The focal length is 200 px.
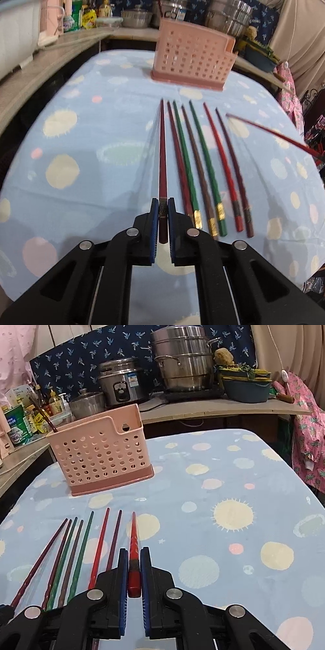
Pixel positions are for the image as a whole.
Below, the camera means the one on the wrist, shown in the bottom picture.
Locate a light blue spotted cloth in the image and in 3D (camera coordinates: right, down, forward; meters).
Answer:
(247, 534), at (0.118, 0.061, 0.255)

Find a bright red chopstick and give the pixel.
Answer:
[133,547]

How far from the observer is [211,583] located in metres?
0.208

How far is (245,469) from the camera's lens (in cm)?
38.3

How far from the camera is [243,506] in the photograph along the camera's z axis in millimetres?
301

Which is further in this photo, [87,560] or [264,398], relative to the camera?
[264,398]

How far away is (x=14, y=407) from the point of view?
0.717m

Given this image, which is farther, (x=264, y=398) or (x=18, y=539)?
(x=264, y=398)

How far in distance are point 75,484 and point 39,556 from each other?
0.572 feet

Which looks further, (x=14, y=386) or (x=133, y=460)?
(x=14, y=386)

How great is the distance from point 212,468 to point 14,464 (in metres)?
0.589

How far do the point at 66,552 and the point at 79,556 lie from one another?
0.086 ft

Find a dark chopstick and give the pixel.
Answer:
(43,414)

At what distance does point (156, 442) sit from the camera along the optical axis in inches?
22.78

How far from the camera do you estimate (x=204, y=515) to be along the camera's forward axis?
0.984 ft

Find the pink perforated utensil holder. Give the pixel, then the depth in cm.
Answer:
[101, 453], 37.0 cm

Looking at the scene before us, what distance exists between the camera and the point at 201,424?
78.4cm

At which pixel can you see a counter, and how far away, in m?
(215, 410), 0.685 m

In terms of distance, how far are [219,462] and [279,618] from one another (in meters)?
0.328

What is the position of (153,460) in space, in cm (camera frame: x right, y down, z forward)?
(-2.1, -6.6, 48.5)

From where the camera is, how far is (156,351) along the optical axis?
785 millimetres

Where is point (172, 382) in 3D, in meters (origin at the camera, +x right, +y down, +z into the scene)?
(0.060, -0.486, 0.849)
